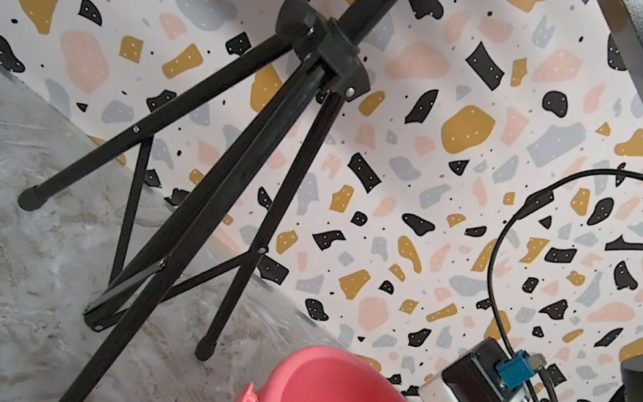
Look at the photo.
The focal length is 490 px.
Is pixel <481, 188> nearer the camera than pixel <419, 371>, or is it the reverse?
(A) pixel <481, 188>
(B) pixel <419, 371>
(A)
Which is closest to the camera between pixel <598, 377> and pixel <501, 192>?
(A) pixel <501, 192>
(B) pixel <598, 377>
(A)
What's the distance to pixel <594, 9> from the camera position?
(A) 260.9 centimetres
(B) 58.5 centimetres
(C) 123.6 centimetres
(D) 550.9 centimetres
(B)
